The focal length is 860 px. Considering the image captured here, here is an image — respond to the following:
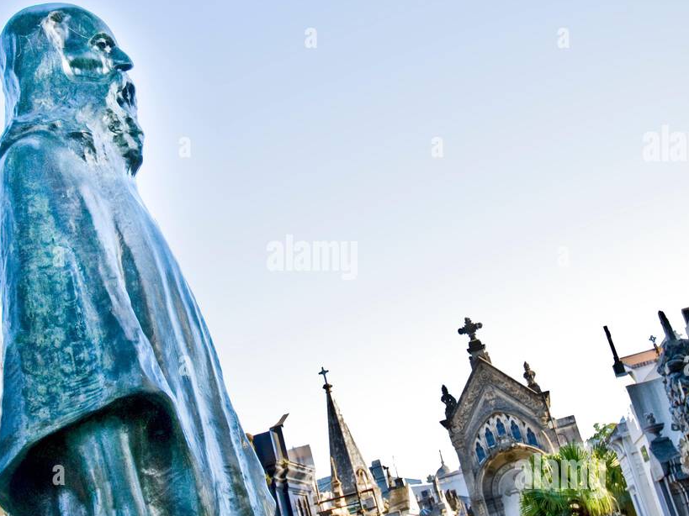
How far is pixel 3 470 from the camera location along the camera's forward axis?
2.37 m

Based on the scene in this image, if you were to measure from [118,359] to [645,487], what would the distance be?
80.9 ft

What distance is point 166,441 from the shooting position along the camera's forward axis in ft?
8.67

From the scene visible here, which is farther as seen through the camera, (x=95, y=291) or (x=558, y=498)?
(x=558, y=498)

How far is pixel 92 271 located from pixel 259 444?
16.5m

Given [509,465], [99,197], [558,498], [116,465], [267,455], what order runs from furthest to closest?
1. [509,465]
2. [558,498]
3. [267,455]
4. [99,197]
5. [116,465]

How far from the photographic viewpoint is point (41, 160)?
9.38 feet

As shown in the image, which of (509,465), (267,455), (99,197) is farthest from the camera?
(509,465)

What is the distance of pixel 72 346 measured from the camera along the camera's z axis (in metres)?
2.53

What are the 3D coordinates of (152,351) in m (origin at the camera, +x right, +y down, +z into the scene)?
(-0.62, 0.30, 2.75)

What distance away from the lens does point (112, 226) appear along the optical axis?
2.99m

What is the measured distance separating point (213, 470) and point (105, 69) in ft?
5.53

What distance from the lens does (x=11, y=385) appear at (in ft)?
8.12

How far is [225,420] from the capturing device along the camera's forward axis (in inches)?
123

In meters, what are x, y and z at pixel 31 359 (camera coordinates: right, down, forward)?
(-0.93, 0.30, 2.50)

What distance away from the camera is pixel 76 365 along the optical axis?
2.49 meters

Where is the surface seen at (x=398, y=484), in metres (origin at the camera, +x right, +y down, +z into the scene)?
(2.24, 9.50, 35.72)

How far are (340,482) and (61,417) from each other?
88.6ft

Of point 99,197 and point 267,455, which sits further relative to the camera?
point 267,455

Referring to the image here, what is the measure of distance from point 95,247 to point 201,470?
2.61ft

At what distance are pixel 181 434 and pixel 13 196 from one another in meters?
0.95

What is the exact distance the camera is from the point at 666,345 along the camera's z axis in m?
12.1

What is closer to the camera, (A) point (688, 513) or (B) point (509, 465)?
(A) point (688, 513)
